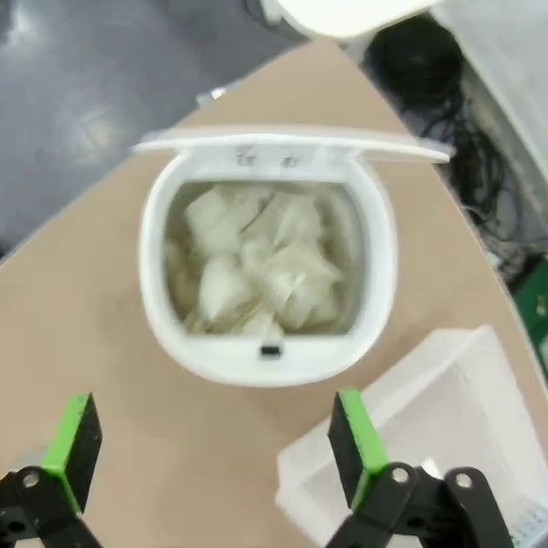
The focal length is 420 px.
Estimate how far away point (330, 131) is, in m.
0.34
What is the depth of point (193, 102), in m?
1.21
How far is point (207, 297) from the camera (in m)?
0.24
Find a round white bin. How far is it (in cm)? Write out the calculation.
Location: (321, 162)
Edge pixels: (140, 258), (397, 255)
Apparent size = √((397 − 140)² + (258 − 255)²) = 257 px
True size ≈ 13.5 cm
Depth = focal length × true size / apparent size = 420 × 13.5 / 257 = 22.1 cm
